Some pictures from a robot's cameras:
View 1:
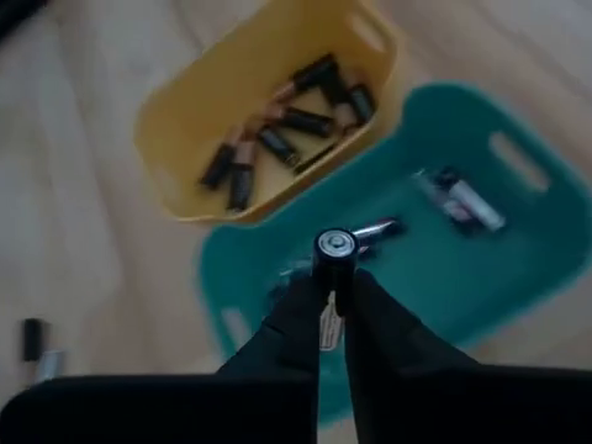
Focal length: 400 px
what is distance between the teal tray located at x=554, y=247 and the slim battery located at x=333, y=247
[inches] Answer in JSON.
{"answer_in": 4.9}
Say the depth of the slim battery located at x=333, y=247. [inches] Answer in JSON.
{"answer_in": 3.9}
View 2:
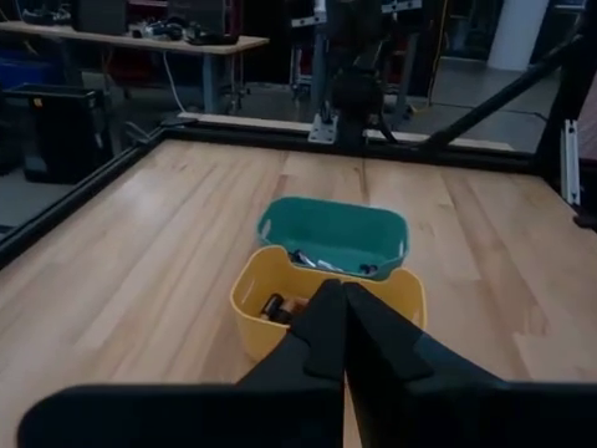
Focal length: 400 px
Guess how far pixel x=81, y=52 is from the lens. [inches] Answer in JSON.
{"answer_in": 126.6}
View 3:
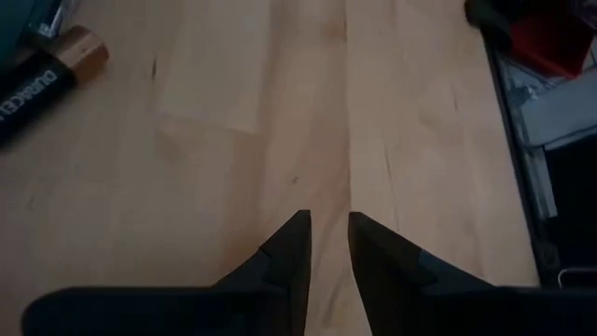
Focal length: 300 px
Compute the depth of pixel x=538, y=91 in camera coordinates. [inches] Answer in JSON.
{"answer_in": 67.3}
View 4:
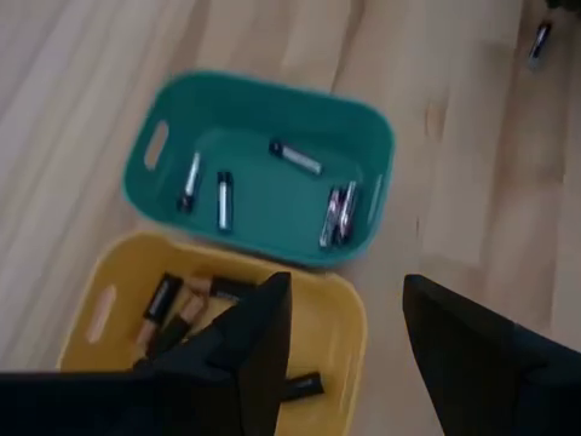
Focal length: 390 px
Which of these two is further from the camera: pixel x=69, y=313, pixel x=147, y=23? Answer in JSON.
{"answer": "pixel x=147, y=23"}
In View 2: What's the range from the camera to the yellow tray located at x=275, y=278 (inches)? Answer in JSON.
{"answer_in": 15.7}
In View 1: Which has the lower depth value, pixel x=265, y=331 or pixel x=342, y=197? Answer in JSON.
{"answer": "pixel x=265, y=331"}
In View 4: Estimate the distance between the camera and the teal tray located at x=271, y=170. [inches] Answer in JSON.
{"answer_in": 11.5}
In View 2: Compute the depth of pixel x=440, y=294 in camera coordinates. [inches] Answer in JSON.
{"answer_in": 16.9}
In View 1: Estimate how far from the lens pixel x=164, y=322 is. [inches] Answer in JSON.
{"answer_in": 10.2}
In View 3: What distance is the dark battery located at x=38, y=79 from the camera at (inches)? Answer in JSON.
{"answer_in": 3.8}
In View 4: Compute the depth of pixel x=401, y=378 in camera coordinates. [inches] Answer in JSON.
{"answer_in": 9.6}
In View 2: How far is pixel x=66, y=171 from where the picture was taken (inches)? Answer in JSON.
{"answer_in": 93.5}
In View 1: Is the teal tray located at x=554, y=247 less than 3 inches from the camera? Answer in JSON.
{"answer": false}
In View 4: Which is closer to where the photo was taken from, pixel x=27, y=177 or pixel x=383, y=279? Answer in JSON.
{"answer": "pixel x=383, y=279"}
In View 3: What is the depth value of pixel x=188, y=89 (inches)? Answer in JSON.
{"answer_in": 5.1}
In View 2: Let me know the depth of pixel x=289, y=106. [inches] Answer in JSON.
{"answer_in": 139.1}
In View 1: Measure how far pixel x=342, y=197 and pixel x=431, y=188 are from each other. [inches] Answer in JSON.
{"answer_in": 1.9}
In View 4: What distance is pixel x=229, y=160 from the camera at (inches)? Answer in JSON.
{"answer_in": 11.7}
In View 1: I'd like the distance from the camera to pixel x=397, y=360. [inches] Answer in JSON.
{"answer_in": 2.5}
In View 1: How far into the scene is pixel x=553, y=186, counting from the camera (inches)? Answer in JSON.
{"answer_in": 6.3}
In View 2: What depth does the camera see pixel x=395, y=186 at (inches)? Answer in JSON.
{"answer_in": 25.9}
